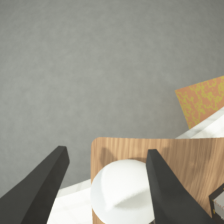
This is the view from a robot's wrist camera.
Pixel (140, 42) appears at a camera distance of 0.922 metres.
Of the pair pixel (53, 93) and the ball seen at (122, 194), the one farther out is pixel (53, 93).
Along the camera's viewing axis, pixel (194, 158) is 0.152 metres out.
The distance from the camera to pixel (3, 14) comes out to 0.876 metres.
